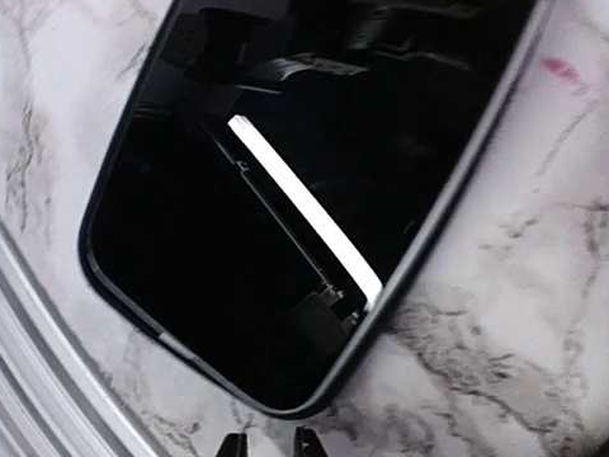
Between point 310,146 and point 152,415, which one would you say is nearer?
point 310,146

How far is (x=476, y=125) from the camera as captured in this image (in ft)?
0.239

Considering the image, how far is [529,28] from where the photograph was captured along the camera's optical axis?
0.069 meters

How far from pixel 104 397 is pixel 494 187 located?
0.125m

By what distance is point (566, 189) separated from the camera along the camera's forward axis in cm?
8.5

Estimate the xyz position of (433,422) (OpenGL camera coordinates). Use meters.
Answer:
(0.032, -0.046, -0.096)

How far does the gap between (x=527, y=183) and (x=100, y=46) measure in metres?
0.117

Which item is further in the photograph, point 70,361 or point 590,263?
point 70,361

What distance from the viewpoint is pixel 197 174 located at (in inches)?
3.52

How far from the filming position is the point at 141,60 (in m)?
0.106

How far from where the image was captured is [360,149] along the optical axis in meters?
0.079

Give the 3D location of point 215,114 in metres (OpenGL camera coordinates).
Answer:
(-0.018, 0.023, -0.087)

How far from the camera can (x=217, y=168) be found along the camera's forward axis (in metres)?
0.088

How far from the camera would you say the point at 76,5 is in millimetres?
110

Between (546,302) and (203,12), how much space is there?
99 mm

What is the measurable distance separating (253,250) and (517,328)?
0.062 m

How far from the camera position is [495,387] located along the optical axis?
0.302ft

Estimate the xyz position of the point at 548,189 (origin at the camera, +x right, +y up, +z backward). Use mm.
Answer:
(54, 8, -86)

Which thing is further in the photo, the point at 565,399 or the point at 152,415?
the point at 152,415

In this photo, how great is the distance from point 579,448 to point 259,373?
0.277ft
